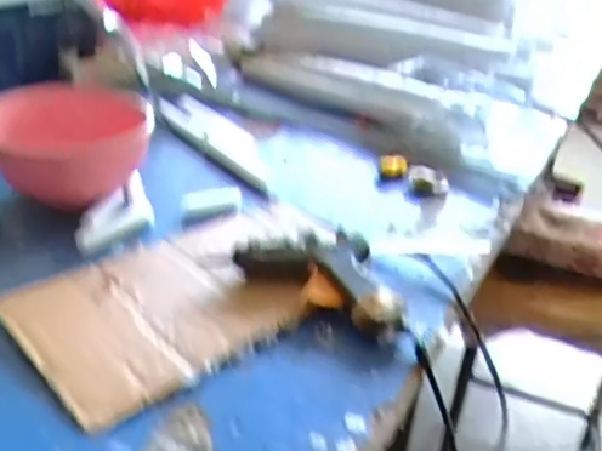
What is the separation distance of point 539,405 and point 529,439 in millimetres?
101

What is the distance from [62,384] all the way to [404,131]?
1.626 feet

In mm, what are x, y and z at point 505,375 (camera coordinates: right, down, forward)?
(413, 302, 1383)

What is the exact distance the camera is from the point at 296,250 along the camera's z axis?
535 mm

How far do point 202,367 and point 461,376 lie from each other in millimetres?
819

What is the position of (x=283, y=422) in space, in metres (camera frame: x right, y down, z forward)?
(-0.011, 0.121, 0.421)

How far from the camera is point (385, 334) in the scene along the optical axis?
0.49 meters

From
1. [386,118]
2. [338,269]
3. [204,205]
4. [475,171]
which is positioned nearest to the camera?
[338,269]

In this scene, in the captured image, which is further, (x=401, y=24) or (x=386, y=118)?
(x=401, y=24)

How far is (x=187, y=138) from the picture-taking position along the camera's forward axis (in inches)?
30.79

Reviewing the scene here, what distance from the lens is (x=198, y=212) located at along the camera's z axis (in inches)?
24.59

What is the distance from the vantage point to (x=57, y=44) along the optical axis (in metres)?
0.91

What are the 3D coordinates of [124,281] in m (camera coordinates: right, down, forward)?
(-0.134, 0.043, 0.521)

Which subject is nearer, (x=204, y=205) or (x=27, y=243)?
(x=27, y=243)

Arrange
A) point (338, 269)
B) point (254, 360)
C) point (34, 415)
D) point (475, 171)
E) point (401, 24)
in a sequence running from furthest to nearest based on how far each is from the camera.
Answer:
1. point (401, 24)
2. point (475, 171)
3. point (338, 269)
4. point (254, 360)
5. point (34, 415)

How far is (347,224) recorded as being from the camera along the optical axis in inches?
28.01

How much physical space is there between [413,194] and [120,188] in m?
0.30

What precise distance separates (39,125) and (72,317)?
0.22 meters

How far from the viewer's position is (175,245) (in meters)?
0.57

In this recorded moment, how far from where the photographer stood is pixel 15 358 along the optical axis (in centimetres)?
45.2

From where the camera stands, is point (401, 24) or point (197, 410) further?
point (401, 24)

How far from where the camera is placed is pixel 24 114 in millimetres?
622

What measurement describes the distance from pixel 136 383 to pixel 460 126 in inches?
20.98
